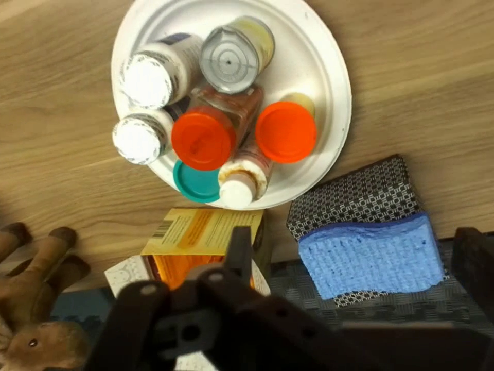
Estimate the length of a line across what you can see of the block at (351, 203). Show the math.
Actual size ≈ 11.4 cm
Endpoints: (287, 228), (410, 182)
Size in pixels = √((410 − 287)² + (228 − 182)²) = 131 px
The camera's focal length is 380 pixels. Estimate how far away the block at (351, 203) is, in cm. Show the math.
Distance = focal length × actual size ÷ size in pixels = 380 × 11.4 ÷ 131 = 33.1 cm
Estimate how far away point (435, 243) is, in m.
0.30
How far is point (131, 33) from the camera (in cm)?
32.1
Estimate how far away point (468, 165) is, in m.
0.35
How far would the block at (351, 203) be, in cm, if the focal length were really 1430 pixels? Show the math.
Distance = focal length × actual size ÷ size in pixels = 1430 × 11.4 ÷ 131 = 124.4 cm
